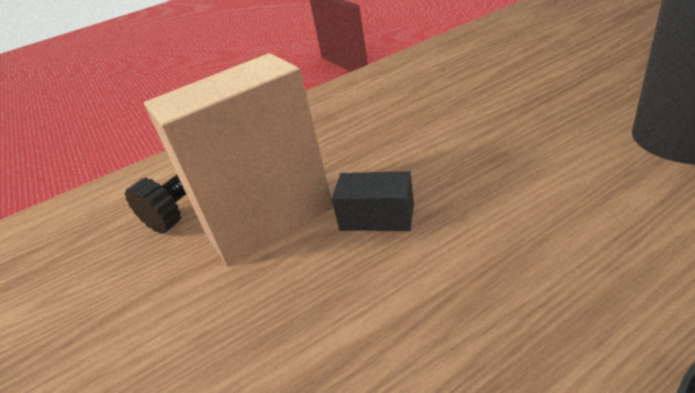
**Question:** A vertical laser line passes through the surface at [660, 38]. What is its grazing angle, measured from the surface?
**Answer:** Roughly 0°.

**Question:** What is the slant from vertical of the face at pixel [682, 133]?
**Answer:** Roughly 0°.

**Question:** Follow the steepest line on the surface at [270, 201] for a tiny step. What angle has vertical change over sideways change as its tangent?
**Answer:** Roughly 90°.

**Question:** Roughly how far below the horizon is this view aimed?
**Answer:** Roughly 37°.

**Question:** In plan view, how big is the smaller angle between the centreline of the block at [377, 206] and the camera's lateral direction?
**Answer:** Roughly 11°.

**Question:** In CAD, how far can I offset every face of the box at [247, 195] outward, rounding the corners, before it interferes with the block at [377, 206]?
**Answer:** Roughly 0.8 centimetres.

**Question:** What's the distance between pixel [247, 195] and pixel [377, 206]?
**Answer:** Roughly 7.6 centimetres.

